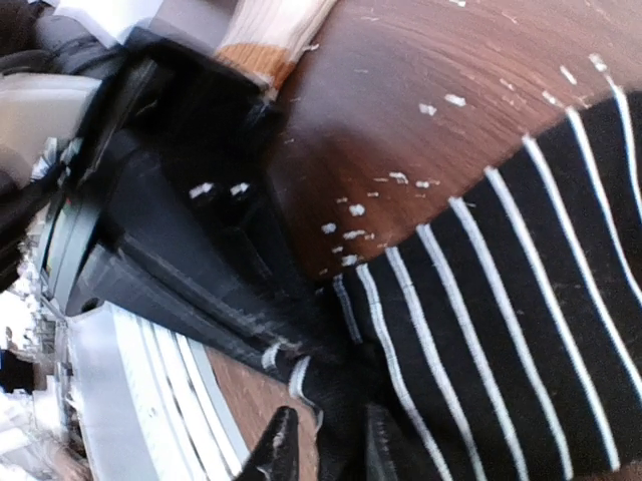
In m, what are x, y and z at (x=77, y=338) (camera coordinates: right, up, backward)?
(-0.419, -0.170, -0.454)

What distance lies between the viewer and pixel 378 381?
0.094m

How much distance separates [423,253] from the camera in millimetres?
95

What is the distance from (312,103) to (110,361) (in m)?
0.326

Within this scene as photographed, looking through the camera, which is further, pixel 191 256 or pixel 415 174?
pixel 415 174

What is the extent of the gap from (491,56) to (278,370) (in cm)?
11.4

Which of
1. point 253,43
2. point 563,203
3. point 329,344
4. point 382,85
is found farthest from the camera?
point 253,43

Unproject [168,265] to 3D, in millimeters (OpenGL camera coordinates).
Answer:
(-40, -7, -80)

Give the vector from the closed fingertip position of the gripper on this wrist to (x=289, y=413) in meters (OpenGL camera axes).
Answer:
(-0.012, 0.007, 0.007)

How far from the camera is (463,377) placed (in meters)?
0.080

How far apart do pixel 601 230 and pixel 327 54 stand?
0.126 m

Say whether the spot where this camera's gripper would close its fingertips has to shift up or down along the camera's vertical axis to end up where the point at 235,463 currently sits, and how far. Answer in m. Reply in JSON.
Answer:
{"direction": "down", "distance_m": 0.059}

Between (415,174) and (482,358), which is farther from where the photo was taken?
(415,174)

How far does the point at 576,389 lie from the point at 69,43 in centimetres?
20.0

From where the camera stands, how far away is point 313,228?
0.128 m

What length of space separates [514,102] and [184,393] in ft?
0.710

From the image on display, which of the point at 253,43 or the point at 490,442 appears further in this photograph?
the point at 253,43

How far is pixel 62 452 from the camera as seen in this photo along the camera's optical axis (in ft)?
1.828

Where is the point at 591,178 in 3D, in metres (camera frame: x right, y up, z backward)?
(0.065, 0.014, -0.065)

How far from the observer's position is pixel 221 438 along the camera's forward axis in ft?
0.497

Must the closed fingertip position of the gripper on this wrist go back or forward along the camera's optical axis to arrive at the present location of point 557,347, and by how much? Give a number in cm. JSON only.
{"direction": "back", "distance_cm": 2.6}

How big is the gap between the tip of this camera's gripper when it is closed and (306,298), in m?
0.039

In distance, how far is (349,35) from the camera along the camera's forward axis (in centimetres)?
12.9

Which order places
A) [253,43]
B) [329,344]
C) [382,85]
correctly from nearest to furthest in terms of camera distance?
[329,344] → [382,85] → [253,43]

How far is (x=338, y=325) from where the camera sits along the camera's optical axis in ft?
0.341

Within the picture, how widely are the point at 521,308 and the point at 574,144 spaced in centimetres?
4.4

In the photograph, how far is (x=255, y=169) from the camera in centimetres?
11.9
